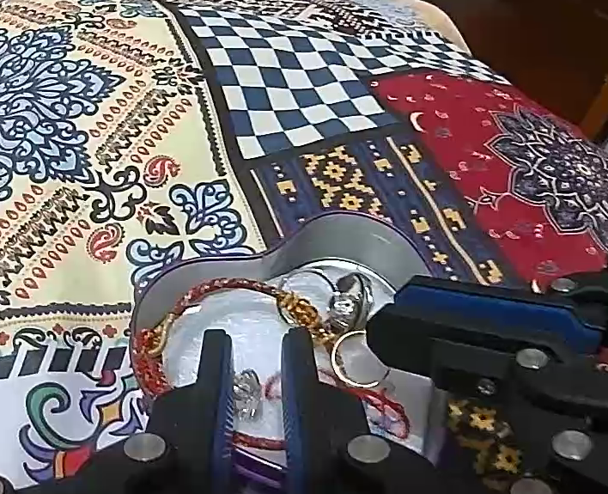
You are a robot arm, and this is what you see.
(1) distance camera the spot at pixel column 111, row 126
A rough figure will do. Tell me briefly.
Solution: Roughly 22 cm from the viewpoint.
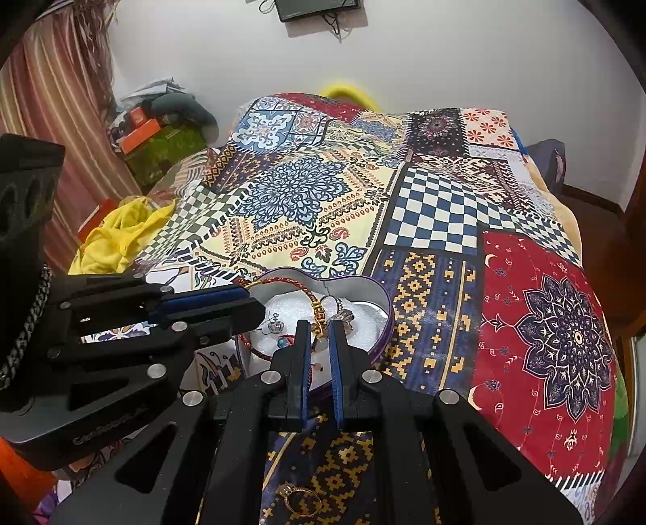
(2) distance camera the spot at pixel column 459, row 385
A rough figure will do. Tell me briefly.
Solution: Roughly 12 cm from the viewpoint.
